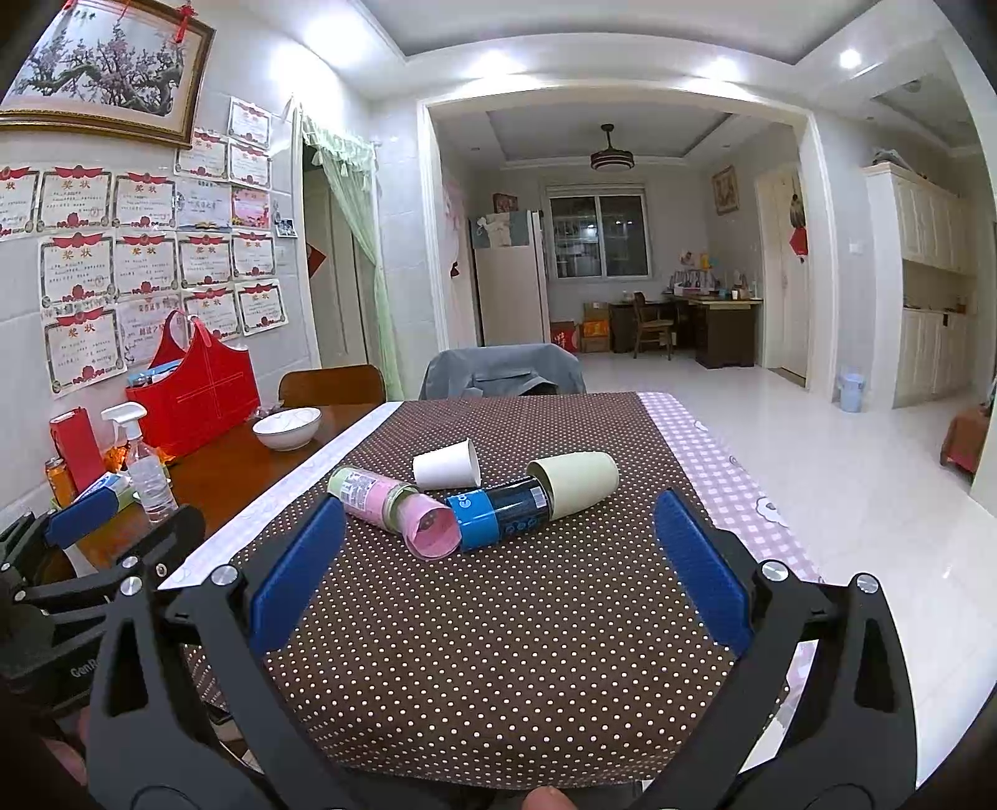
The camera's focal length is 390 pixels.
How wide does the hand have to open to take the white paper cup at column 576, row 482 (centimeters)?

6.9 cm.

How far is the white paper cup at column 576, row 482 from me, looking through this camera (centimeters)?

43.5 cm.

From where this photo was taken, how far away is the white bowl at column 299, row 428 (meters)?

0.728 m.

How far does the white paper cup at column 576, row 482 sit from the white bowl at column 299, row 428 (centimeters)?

58.8 cm.

